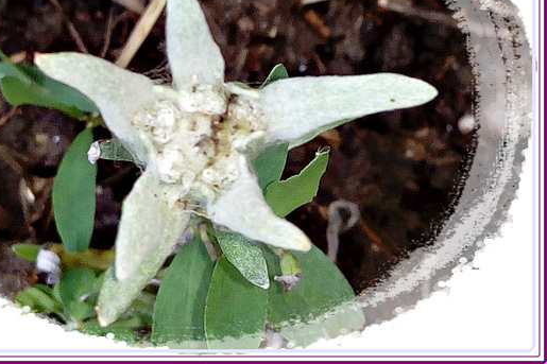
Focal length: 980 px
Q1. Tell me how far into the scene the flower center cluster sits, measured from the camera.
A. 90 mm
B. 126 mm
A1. B. 126 mm

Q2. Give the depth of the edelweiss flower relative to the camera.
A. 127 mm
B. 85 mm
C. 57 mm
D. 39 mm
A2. A. 127 mm

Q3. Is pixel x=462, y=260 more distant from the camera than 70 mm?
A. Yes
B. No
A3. A. Yes

